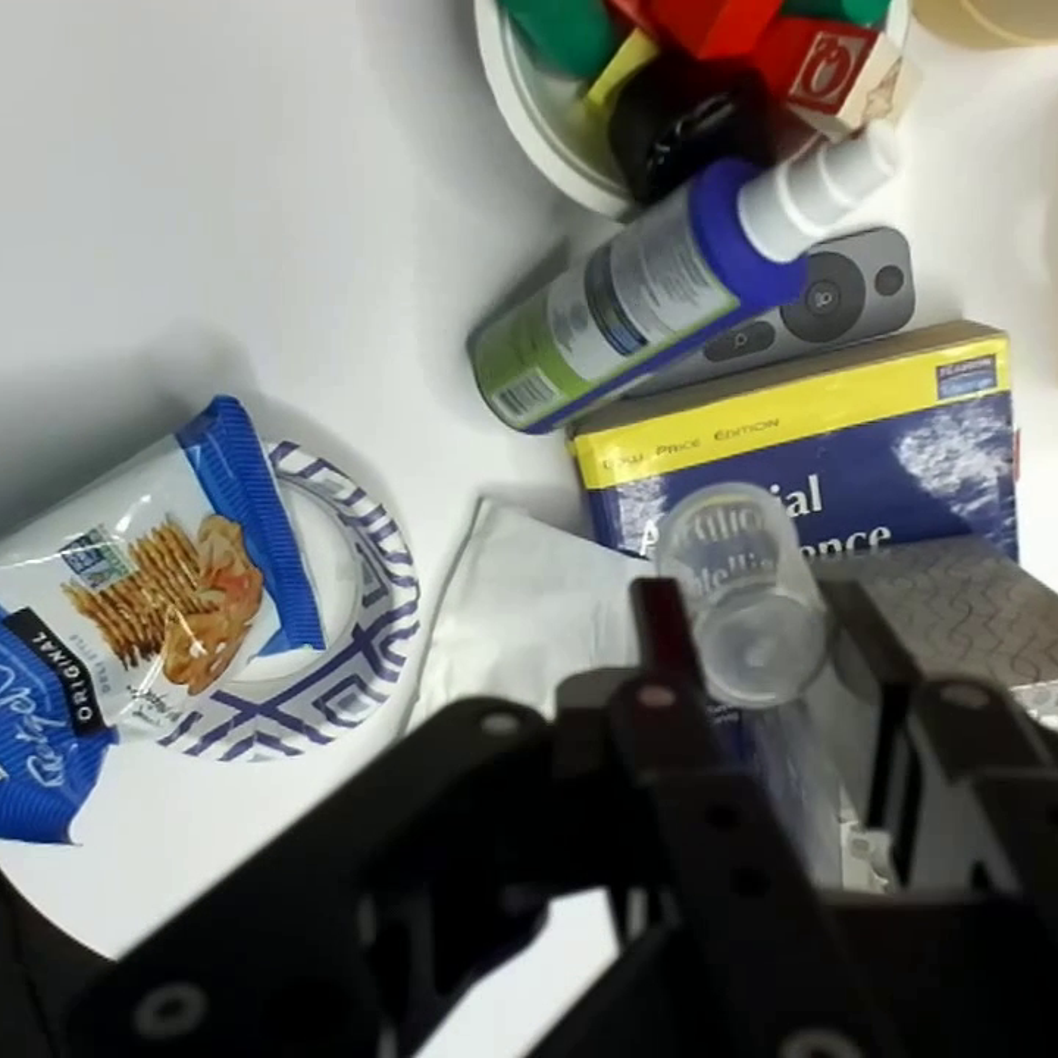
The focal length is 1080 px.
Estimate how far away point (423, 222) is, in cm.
43.9
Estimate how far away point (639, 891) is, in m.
0.106
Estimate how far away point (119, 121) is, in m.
0.414
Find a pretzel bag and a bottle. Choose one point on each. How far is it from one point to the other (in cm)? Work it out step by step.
Pretzel bag: pixel (53, 648), depth ≈ 41.6 cm
Bottle: pixel (700, 266), depth ≈ 32.0 cm
Offset across the image ≈ 26.7 cm
Depth offset = 41.6 − 32.0 = 9.6 cm
Total distance = √(offset across the image² + depth offset²) = √(26.7² + 9.6²) = 28.4 cm
